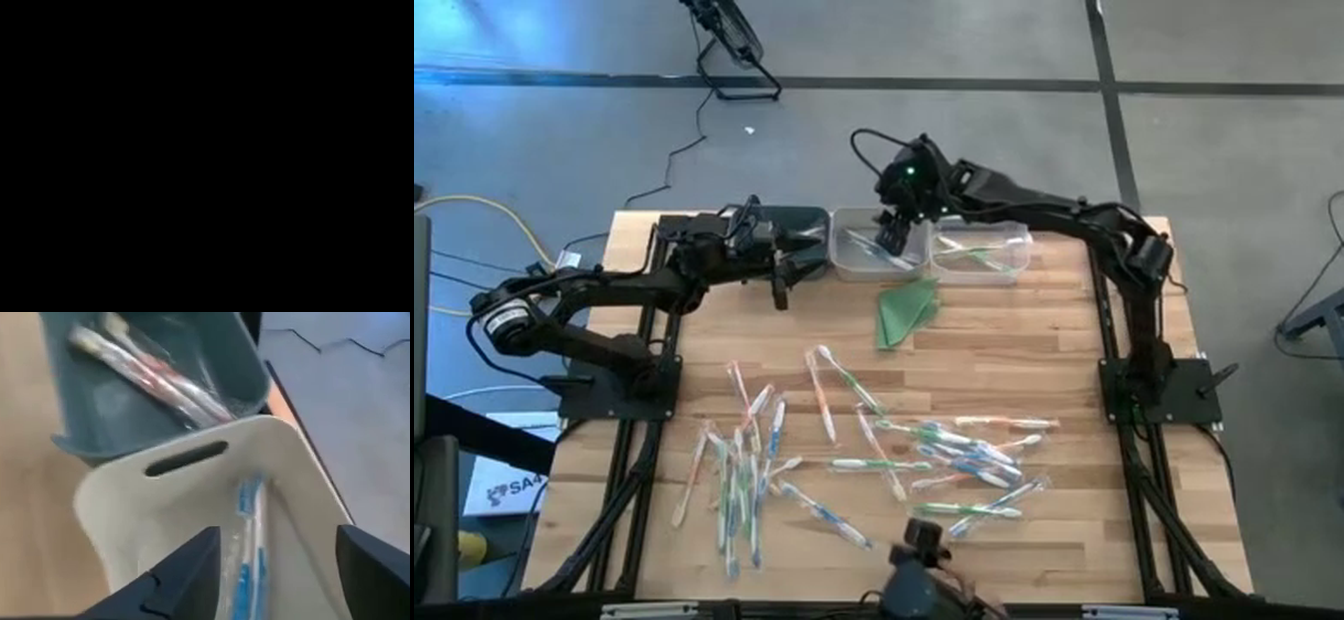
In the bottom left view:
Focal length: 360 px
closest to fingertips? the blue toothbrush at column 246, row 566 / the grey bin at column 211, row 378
the blue toothbrush

